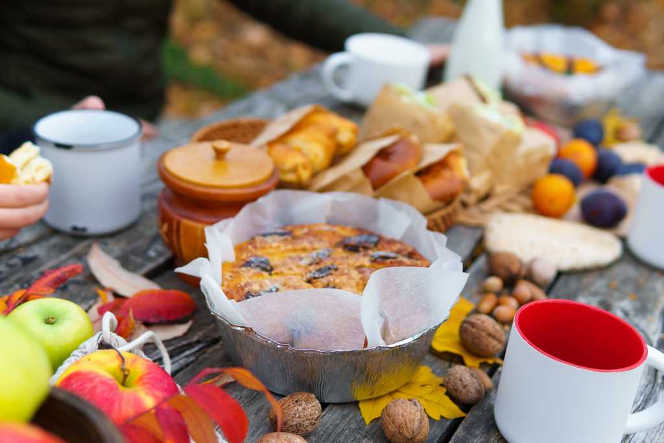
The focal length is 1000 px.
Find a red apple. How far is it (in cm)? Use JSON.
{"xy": [118, 383], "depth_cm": 64.1}
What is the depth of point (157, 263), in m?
0.859
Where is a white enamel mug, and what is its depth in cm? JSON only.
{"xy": [92, 169], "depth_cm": 85.2}
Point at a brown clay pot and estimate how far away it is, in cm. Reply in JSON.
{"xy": [207, 191], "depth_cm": 79.1}
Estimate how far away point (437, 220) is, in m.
0.908
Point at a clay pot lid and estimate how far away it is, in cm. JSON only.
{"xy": [219, 164], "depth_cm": 82.0}
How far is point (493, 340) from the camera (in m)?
0.774
